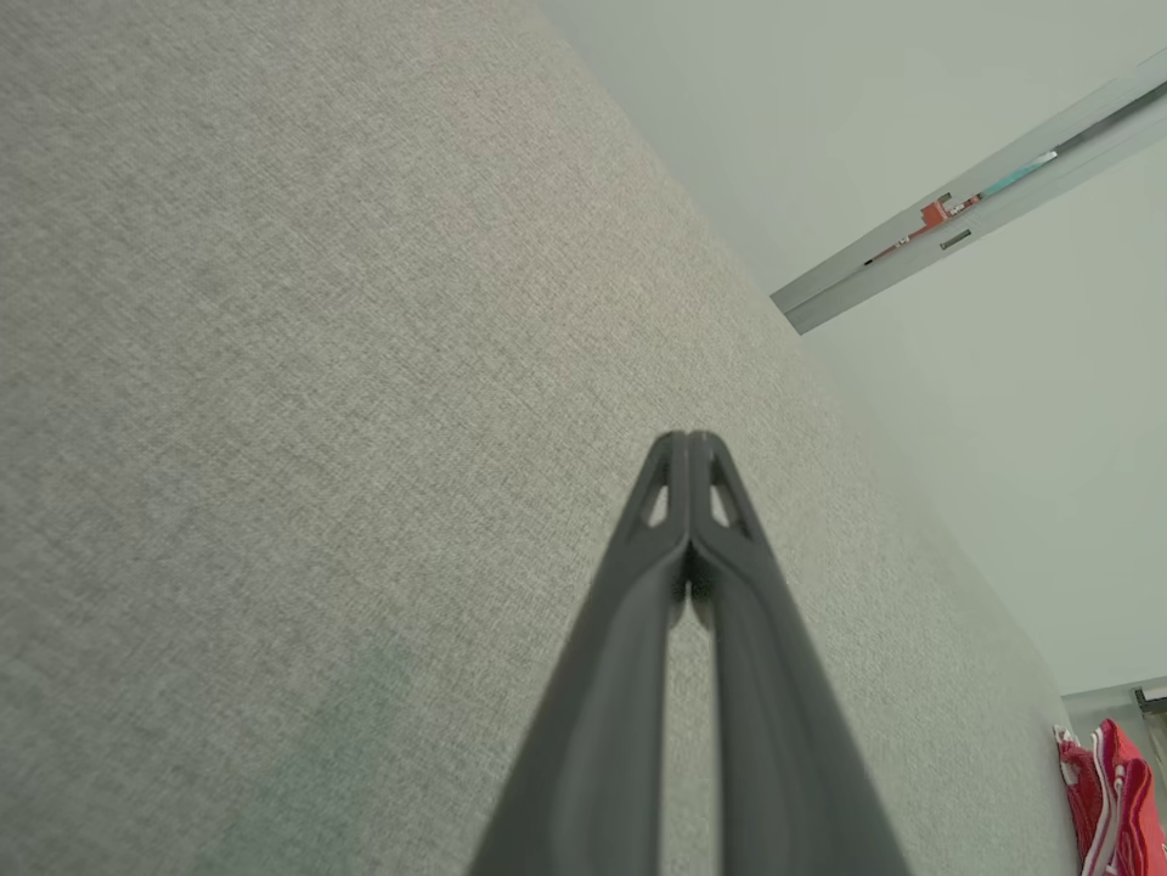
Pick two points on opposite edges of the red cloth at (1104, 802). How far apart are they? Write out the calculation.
Actual size ≈ 6.5 cm
Edges: (1071, 809), (1152, 794)
Size in the image = √((1152 - 1071)² + (809 - 794)²) = 82 px
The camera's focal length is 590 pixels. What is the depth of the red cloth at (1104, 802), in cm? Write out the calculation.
Distance = focal length × actual size / size in the image = 590 × 6.5 / 82 = 46.8 cm
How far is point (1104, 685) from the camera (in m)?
1.101
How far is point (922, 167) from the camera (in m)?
0.653
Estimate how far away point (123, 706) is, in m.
0.112
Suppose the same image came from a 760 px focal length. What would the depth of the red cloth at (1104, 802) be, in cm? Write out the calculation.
Distance = focal length × actual size / size in the image = 760 × 6.5 / 82 = 60.2 cm
